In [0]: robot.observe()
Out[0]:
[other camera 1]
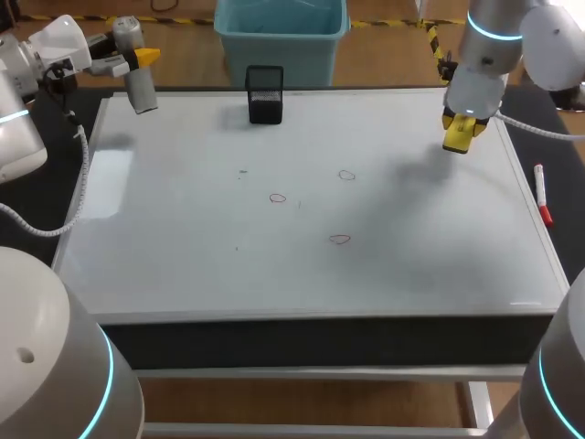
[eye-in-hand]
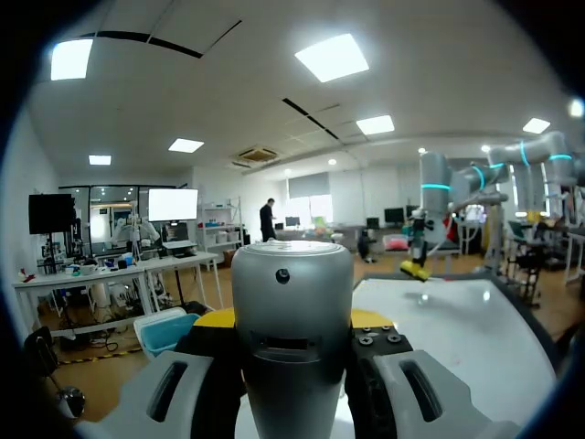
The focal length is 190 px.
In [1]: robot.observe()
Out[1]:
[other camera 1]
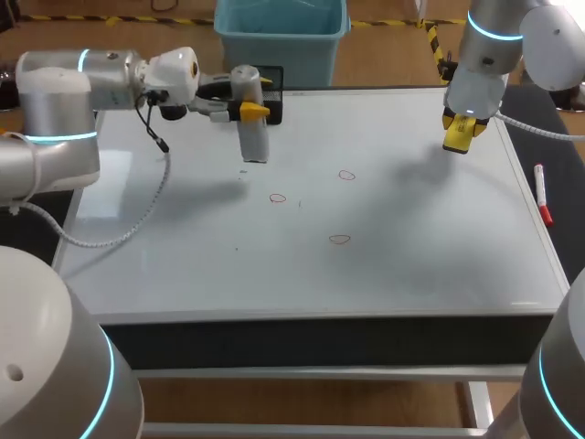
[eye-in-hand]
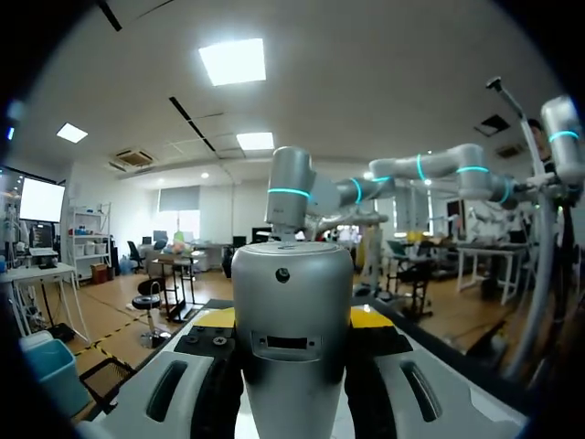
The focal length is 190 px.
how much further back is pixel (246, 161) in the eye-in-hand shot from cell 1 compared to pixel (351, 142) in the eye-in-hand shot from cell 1 0.60 m
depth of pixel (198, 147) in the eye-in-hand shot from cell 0 3.25 m
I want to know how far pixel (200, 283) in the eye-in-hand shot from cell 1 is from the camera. 3.60 m
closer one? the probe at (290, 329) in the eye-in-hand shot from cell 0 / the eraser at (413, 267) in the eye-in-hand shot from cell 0 the probe
